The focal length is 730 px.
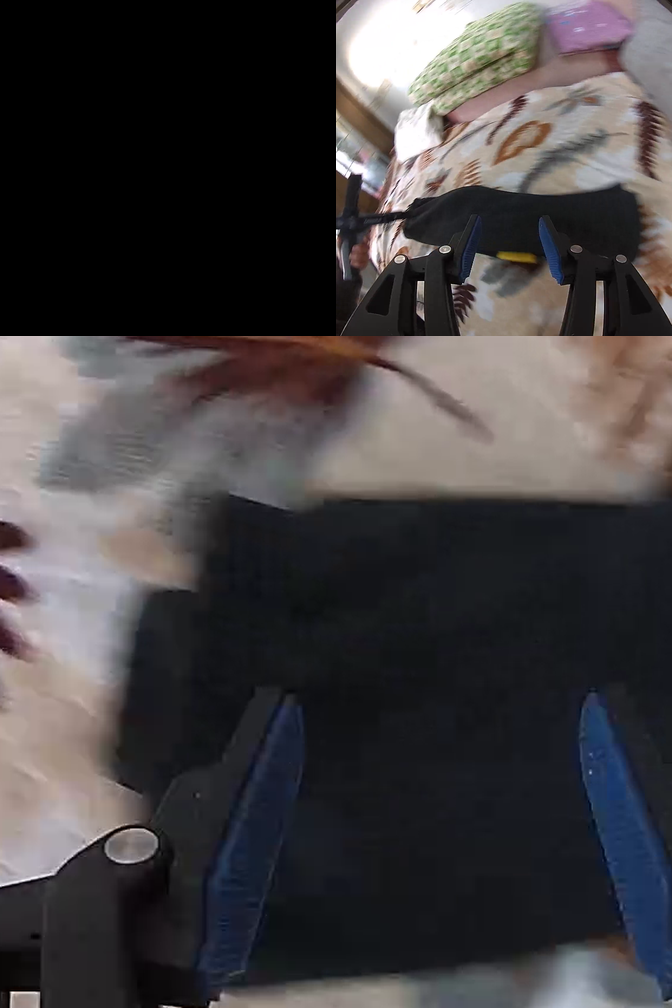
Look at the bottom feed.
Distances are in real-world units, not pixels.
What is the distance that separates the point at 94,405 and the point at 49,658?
0.286 feet

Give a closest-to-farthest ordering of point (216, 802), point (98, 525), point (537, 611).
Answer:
point (216, 802) < point (537, 611) < point (98, 525)

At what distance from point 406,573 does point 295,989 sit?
0.13 meters

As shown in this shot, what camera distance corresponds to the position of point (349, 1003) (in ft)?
0.69

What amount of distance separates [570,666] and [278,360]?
5.45 inches

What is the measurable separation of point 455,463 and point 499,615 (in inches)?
2.20

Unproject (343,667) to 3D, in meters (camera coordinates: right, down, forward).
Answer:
(0.002, -0.001, 0.204)

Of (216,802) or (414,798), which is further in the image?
(414,798)

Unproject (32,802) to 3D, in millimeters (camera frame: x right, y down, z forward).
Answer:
(-96, 45, 216)

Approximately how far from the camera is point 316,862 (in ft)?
0.67

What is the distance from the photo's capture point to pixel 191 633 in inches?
8.14

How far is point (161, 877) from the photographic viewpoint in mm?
82

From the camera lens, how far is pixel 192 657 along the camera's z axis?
8.11 inches

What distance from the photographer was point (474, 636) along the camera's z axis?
0.20 metres

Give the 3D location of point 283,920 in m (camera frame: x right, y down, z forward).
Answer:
(-0.017, 0.074, 0.205)

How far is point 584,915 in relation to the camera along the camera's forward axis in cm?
20.5

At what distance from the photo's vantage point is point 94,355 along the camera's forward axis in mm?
230

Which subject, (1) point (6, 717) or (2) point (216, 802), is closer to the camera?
(2) point (216, 802)

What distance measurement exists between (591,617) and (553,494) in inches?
1.87

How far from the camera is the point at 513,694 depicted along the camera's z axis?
202 mm

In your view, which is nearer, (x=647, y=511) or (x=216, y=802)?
(x=216, y=802)

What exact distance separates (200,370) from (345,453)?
0.194ft

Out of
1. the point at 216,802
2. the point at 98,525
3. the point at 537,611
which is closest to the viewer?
the point at 216,802
